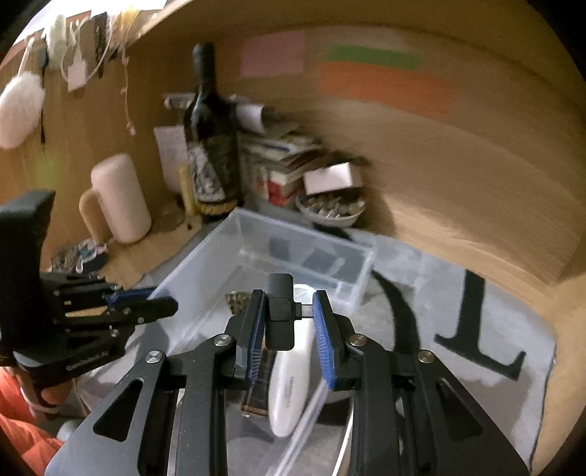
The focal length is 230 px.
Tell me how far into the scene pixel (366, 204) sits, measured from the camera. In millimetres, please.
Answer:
381 millimetres
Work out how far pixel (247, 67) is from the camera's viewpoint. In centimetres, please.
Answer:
35.1 centimetres
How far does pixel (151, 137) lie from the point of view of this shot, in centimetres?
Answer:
34.5 centimetres
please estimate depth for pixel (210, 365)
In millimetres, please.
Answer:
65 millimetres
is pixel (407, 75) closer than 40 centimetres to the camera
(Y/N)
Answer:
Y
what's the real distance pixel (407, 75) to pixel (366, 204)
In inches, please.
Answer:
9.3 inches
